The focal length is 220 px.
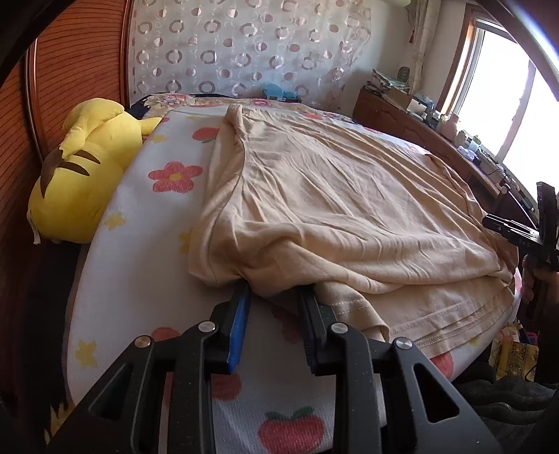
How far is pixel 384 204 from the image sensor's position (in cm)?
19.8

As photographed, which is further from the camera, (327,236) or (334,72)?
(334,72)

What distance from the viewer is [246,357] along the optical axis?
0.326ft

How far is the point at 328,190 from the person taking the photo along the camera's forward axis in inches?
7.39

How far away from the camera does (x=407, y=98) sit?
4.152 feet

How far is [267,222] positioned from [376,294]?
8.9cm

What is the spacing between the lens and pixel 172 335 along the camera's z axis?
0.099 metres

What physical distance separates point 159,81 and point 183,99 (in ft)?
2.815

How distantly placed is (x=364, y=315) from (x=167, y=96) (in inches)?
54.21

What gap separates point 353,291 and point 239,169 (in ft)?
0.424

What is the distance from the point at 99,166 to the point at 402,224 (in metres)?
0.506

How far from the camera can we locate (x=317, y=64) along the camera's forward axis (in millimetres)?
1512

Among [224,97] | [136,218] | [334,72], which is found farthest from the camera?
[334,72]

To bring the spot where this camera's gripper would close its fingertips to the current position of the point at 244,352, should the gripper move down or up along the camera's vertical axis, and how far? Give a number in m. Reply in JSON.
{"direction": "down", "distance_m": 0.027}

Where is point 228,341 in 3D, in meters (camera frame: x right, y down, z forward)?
(-0.017, 0.040, 0.073)

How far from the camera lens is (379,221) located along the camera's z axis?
0.571ft

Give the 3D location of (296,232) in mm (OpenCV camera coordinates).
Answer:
(12, -1, 115)

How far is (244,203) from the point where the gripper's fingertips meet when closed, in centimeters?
6.1

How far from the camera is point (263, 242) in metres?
0.113

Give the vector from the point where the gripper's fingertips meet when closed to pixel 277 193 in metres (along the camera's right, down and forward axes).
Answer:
(0.003, -0.066, 0.034)

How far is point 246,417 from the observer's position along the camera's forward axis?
0.254 feet

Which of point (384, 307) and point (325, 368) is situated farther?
point (384, 307)

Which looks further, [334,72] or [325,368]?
[334,72]

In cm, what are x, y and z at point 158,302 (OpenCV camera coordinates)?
(-6.7, 3.9, 10.8)

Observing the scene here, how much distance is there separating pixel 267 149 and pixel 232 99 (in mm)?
1199

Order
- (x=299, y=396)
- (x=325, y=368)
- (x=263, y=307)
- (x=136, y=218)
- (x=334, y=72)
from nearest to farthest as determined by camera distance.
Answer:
1. (x=325, y=368)
2. (x=299, y=396)
3. (x=263, y=307)
4. (x=136, y=218)
5. (x=334, y=72)

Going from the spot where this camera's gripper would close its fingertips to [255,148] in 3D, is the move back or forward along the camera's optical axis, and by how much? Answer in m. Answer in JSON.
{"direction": "forward", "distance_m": 0.075}
